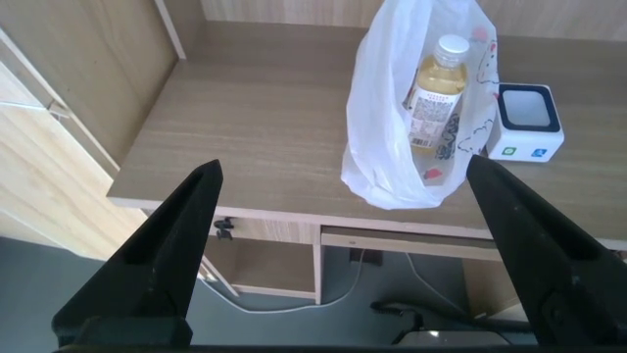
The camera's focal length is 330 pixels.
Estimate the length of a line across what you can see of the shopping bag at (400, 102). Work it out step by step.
True size ~ 19.6 cm
Edge pixels: (349, 98), (496, 110)
Size in pixels = sqrt((496 - 349)**2 + (110 - 98)**2) = 147 px
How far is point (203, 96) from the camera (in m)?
0.571
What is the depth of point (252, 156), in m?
0.495
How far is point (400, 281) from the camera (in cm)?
106.9
